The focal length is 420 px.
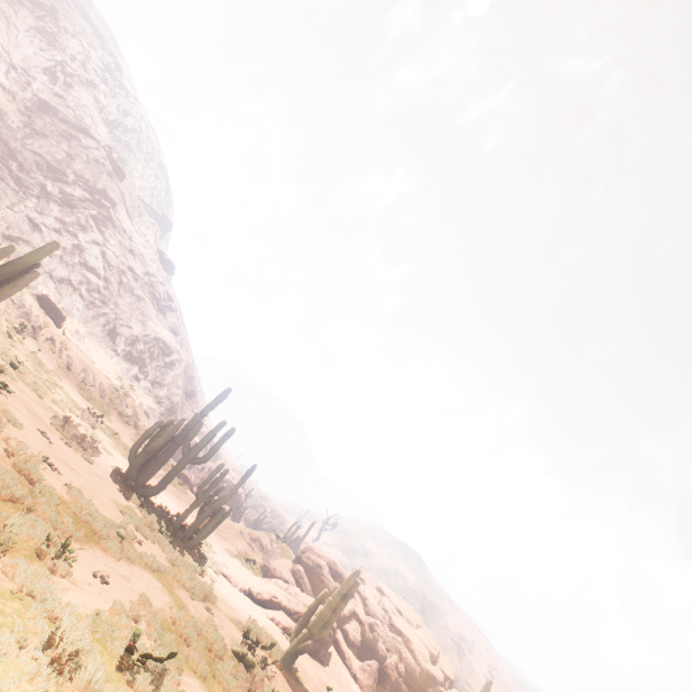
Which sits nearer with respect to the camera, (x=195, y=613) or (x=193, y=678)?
(x=193, y=678)

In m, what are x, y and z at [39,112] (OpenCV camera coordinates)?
(-37.19, -28.39, 49.76)

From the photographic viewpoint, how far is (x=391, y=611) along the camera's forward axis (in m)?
26.3

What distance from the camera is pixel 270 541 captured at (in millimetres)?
29085

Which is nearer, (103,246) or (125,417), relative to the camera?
(125,417)

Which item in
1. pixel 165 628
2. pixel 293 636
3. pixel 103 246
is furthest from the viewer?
pixel 103 246

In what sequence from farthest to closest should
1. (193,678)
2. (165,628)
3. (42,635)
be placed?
1. (165,628)
2. (193,678)
3. (42,635)

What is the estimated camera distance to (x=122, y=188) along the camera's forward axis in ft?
186

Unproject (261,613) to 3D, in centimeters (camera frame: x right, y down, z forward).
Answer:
(-345, 1083, 1745)

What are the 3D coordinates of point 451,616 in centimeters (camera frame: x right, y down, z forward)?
(1875, 4824, 7654)

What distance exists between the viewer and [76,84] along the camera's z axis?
2377 inches

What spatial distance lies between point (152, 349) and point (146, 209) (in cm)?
3092

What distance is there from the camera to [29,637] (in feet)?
16.8

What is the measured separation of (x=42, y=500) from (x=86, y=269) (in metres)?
41.6

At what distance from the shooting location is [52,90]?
55930 mm

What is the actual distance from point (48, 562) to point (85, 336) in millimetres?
37822

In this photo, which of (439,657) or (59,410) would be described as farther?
(439,657)

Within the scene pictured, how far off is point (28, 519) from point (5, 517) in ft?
1.02

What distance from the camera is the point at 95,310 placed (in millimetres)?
42355

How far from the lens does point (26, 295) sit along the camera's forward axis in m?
25.0

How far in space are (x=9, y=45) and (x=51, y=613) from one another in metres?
71.7

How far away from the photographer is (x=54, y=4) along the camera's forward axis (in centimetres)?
5950

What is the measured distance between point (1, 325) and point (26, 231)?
22.5 meters
